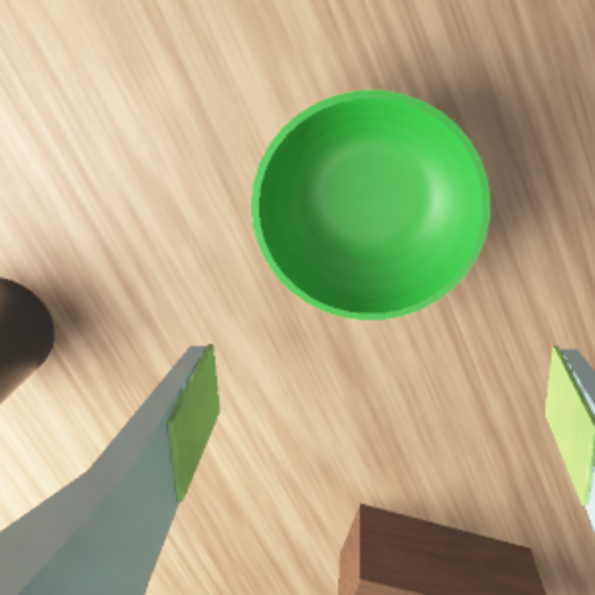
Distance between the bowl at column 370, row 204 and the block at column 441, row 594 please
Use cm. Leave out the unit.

17.4

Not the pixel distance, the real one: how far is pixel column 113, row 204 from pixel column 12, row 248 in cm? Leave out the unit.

4.9

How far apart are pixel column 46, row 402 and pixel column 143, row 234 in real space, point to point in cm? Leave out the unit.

9.8

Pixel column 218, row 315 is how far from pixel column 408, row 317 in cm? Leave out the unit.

8.5

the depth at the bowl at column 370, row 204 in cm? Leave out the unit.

23.6

